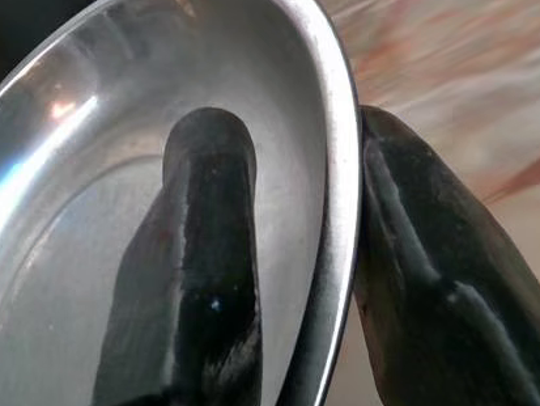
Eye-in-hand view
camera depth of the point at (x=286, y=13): 11 cm
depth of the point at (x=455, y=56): 35 cm
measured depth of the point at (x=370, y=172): 7 cm
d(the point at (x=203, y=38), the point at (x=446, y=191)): 10 cm
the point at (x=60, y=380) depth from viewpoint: 15 cm
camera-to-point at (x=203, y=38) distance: 15 cm
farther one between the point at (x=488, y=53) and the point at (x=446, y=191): The point at (x=488, y=53)
